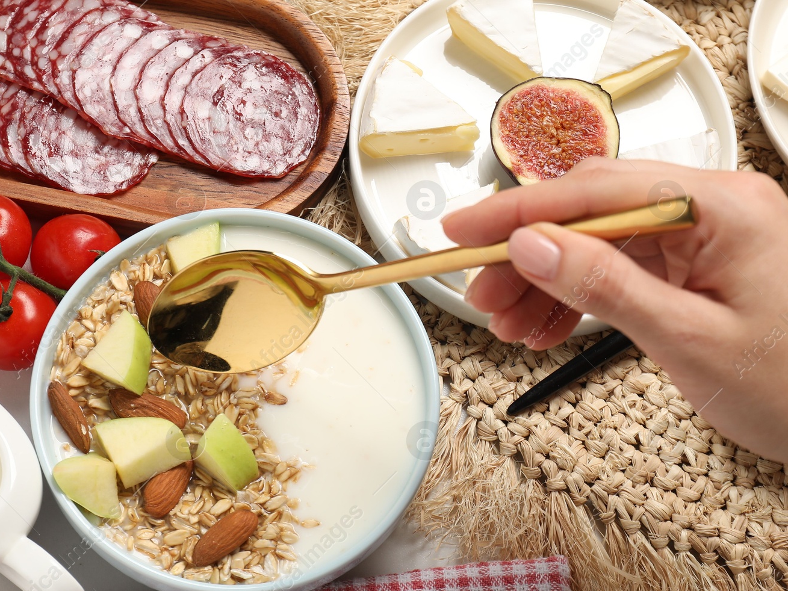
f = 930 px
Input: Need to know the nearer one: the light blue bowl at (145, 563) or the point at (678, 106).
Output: the light blue bowl at (145, 563)
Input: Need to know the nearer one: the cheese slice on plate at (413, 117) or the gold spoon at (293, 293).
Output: the gold spoon
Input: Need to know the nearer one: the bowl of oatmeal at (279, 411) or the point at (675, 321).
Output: the point at (675, 321)
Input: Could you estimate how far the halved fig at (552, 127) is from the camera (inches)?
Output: 14.4 in
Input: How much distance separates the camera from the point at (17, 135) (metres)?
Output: 0.372 m
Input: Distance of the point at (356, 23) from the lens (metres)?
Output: 0.394 m
